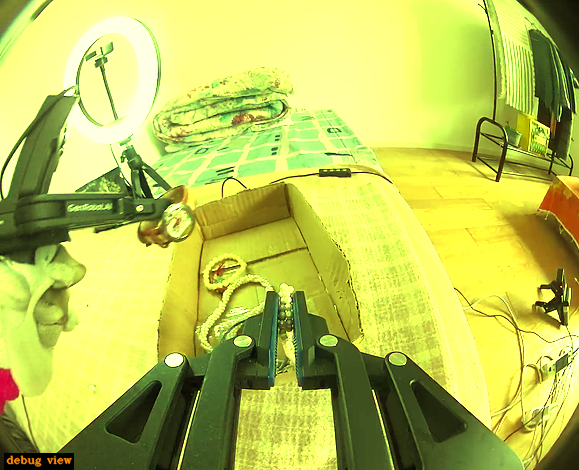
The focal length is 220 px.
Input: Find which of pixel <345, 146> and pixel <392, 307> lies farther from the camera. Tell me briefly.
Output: Probably pixel <345, 146>.
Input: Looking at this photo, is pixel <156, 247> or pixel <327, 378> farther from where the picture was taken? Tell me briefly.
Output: Pixel <156, 247>, it's more distant.
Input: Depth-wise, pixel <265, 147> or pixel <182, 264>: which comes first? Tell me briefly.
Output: Pixel <182, 264>.
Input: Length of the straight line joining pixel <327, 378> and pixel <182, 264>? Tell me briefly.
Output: Around 239 millimetres.
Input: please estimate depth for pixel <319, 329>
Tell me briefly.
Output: About 85 millimetres from the camera.
